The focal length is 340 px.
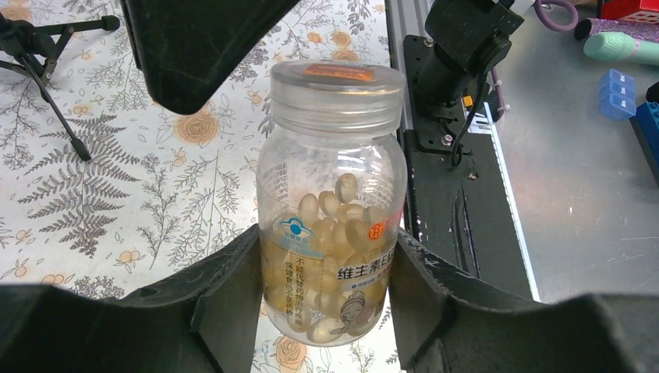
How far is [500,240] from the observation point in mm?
372

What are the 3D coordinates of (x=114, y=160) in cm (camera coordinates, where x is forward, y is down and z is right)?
(34.0, -2.7, -22.0)

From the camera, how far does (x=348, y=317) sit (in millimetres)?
115

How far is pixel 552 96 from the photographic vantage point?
50.3 cm

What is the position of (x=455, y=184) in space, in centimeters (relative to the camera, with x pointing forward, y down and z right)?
(39.6, -0.2, 14.9)

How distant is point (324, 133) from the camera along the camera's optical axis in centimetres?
8.7

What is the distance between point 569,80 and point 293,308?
609mm

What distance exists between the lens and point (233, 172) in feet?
1.172

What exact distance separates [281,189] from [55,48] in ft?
1.223

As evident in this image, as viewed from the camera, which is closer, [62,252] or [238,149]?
[62,252]

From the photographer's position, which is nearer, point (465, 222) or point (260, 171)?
point (260, 171)

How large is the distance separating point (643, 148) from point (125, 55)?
715mm

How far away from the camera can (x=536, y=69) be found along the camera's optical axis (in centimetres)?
52.5

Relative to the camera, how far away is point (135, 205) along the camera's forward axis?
0.323 m

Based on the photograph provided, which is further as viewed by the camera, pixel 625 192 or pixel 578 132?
pixel 578 132

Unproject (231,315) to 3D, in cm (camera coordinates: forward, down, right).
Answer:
(9.2, 3.6, -2.7)

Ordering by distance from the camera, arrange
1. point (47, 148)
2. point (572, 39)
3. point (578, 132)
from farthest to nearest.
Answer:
point (572, 39) > point (578, 132) > point (47, 148)

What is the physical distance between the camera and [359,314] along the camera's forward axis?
0.116 m

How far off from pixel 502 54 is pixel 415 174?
0.154m

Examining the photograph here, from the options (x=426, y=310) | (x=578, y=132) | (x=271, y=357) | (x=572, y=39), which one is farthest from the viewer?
(x=572, y=39)

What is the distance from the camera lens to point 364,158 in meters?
0.092

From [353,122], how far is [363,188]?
0.063ft

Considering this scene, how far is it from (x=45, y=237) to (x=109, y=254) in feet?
0.189
